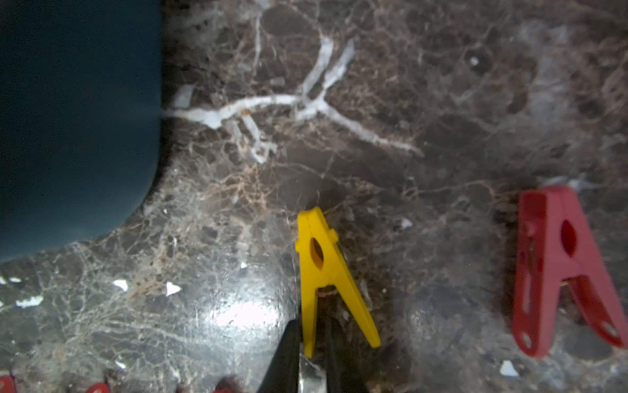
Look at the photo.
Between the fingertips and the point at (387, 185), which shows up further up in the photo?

The point at (387, 185).

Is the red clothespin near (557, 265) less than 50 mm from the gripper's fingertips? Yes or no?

No.

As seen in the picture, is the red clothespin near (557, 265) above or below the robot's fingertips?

Above.

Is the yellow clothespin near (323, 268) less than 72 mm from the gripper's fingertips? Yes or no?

Yes.

